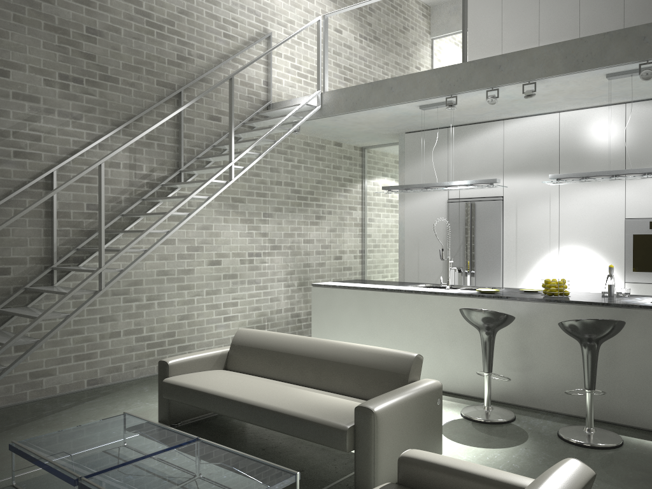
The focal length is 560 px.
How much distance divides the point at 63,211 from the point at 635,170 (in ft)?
17.3

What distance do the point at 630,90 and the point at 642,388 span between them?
10.0 ft

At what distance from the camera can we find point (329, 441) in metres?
3.31

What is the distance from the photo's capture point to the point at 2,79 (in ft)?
16.3

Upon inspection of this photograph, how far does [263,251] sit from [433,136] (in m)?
2.78

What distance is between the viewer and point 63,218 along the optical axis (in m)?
5.41

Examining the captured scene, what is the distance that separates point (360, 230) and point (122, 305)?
434 centimetres

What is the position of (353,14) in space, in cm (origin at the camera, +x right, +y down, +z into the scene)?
(43, -367, 899)

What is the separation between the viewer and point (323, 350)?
4.28 m

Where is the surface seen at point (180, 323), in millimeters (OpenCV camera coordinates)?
(-1665, 900, 6463)

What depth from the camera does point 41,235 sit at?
17.2ft

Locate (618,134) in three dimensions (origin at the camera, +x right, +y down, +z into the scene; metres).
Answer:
(3.23, -1.22, 6.23)

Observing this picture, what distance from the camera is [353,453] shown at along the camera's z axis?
3.94 metres

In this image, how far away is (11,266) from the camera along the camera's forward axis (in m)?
5.04

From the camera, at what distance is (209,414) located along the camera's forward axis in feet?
15.8

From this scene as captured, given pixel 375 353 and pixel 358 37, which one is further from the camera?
pixel 358 37

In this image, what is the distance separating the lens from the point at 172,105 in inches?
251

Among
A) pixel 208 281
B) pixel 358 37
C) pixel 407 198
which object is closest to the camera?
pixel 208 281

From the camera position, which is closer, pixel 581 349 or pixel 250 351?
pixel 581 349

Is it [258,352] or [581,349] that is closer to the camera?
[581,349]

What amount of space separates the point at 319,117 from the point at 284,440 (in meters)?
4.13

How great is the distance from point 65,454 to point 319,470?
1528 millimetres

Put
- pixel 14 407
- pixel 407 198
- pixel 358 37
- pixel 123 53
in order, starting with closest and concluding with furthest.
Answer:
pixel 14 407, pixel 123 53, pixel 407 198, pixel 358 37
